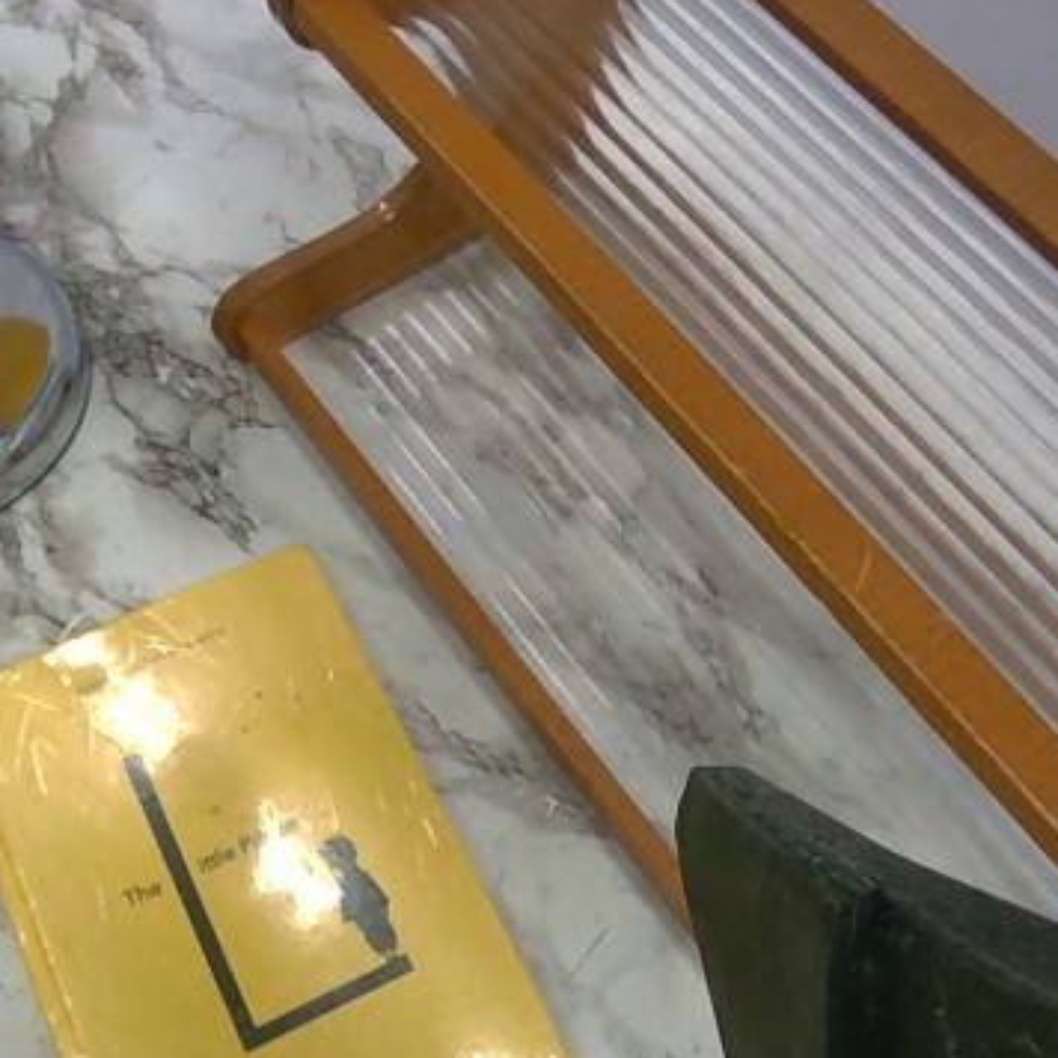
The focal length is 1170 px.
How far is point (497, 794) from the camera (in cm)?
42.0
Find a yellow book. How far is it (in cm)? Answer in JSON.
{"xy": [283, 988], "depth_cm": 38.0}
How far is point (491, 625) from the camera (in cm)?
41.9
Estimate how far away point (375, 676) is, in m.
0.424
